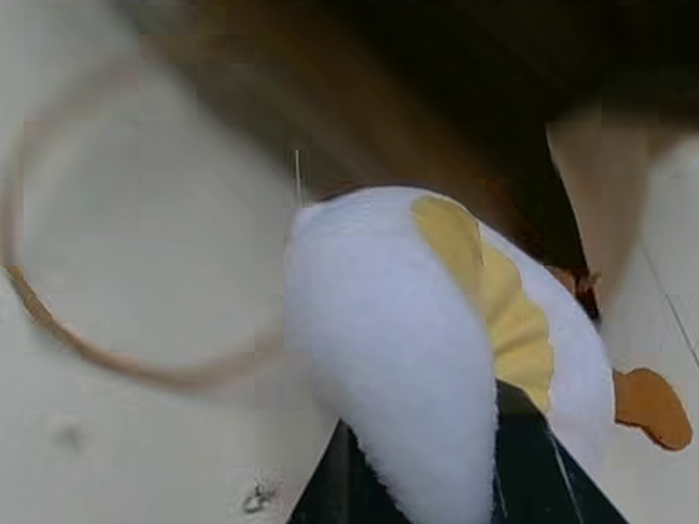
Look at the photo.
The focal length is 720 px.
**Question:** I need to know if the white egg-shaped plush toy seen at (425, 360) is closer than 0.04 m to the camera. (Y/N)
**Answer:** N

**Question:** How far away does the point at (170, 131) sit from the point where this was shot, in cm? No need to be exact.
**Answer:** It's about 22 cm away.

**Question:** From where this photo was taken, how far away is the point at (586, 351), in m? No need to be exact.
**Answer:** Depth: 0.11 m.

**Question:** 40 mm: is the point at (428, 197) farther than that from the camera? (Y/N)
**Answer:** Y

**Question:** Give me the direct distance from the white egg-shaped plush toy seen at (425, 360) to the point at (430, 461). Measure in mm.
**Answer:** About 10 mm, straight-line.

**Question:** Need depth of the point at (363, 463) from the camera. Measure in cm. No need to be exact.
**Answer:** Depth: 7 cm.

